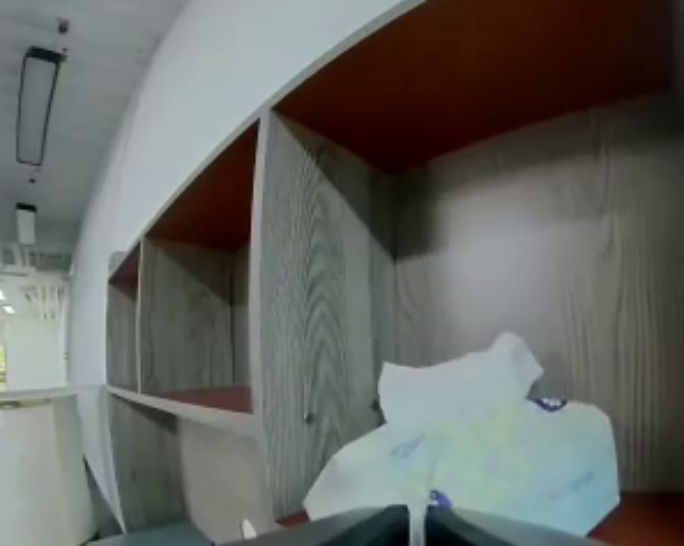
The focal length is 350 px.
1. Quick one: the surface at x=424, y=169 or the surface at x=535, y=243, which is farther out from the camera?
the surface at x=424, y=169
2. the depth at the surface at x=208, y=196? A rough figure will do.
367 mm
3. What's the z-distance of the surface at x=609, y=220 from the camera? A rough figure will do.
182 mm
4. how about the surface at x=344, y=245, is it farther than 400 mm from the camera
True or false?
false
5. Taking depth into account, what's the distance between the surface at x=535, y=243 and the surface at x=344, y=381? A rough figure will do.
166 mm
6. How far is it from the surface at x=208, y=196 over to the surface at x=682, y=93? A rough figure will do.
403 mm
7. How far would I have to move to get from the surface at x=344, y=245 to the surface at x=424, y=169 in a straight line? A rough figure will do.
102 mm
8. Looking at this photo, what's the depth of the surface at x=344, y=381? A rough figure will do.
237 mm
